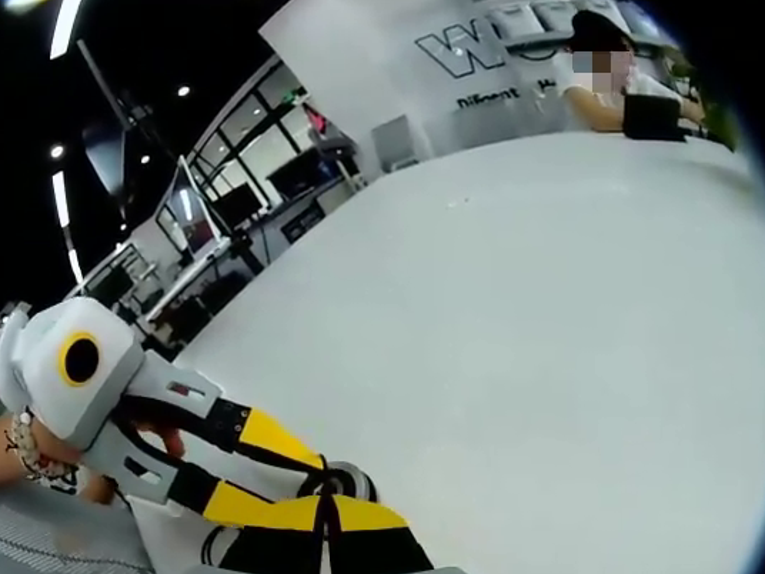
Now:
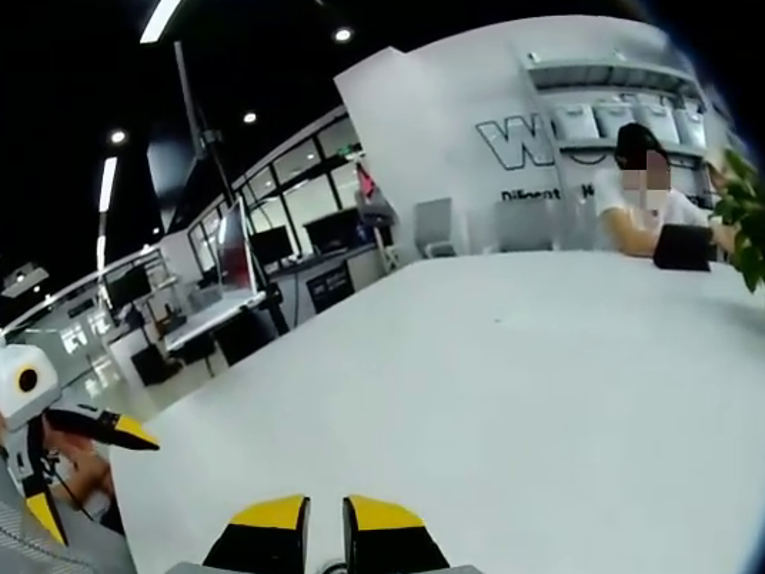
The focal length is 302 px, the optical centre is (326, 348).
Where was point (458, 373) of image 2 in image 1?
[438, 251]
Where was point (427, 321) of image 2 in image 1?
[398, 219]
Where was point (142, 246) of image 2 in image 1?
[114, 246]
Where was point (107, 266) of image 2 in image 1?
[86, 276]
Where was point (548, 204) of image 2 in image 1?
[508, 104]
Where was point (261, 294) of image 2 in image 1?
[226, 240]
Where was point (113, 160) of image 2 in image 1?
[60, 175]
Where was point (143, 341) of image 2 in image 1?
[139, 336]
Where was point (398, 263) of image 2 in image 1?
[367, 184]
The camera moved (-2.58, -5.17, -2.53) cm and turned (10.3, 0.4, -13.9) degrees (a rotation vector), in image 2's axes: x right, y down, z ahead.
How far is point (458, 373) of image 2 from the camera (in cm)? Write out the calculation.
Match in image 1: (438, 251)
Lens distortion: too large to triangulate
Estimated depth ≈ 35.9 cm
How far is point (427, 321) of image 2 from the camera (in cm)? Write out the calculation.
Match in image 1: (398, 219)
Lens distortion: too large to triangulate
Estimated depth ≈ 54.5 cm
